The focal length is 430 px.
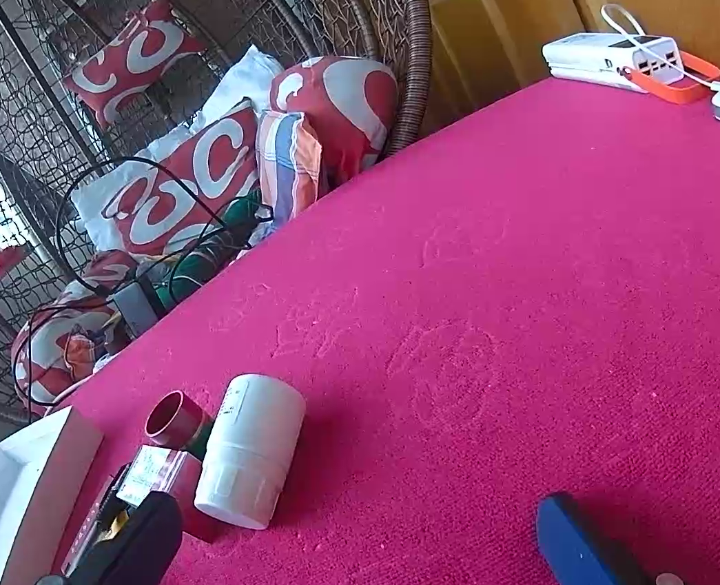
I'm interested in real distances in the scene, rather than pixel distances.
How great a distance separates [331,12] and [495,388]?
28.96 inches

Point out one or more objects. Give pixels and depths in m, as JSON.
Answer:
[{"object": "bottle", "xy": [253, 448], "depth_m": 0.151}, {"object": "power bank", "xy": [612, 59], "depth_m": 0.284}]

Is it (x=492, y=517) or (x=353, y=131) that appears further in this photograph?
(x=353, y=131)

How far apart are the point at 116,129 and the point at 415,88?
84.4 cm

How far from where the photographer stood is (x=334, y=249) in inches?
12.38

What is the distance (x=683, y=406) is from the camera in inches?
4.00

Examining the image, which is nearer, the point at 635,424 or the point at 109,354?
the point at 635,424

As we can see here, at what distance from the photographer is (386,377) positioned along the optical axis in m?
0.185

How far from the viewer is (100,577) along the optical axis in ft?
0.194

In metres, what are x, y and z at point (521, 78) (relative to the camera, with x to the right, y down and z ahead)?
(0.231, -0.324, 0.535)

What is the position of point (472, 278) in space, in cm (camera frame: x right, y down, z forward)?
(5.6, -0.8, 20.7)

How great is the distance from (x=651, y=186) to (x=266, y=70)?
2.643 feet

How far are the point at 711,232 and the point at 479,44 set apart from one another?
1.834 feet

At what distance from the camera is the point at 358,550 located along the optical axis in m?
0.124

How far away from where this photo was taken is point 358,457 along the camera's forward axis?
158 millimetres

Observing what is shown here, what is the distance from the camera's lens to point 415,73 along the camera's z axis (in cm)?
40.7

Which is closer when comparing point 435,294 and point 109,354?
point 435,294

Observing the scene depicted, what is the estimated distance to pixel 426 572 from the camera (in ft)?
0.352
